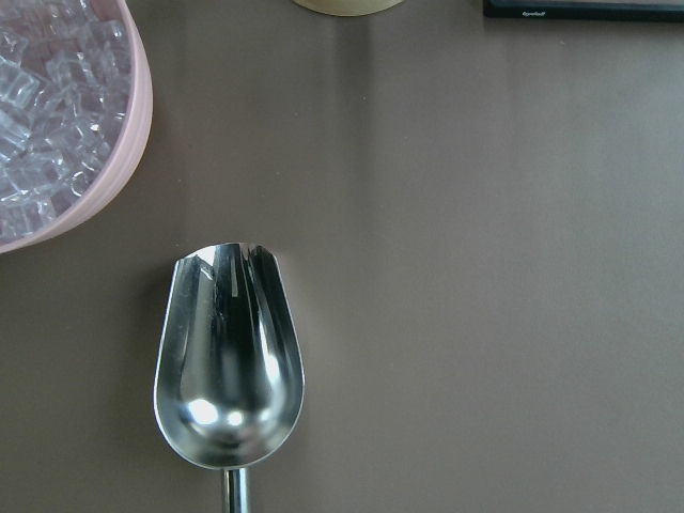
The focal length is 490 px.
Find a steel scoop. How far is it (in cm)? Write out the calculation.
Position in the image: (229, 379)
Endpoints: (219, 468), (246, 244)
Span in the image = sqrt((246 - 219)**2 + (468 - 244)**2) = 226 px
Actual span ~ 14.6 cm
Depth = focal length * actual span / span in the image = 490 * 14.6 / 226 = 31.7 cm
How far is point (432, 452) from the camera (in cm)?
34.9
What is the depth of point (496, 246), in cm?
35.1
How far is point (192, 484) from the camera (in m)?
0.351
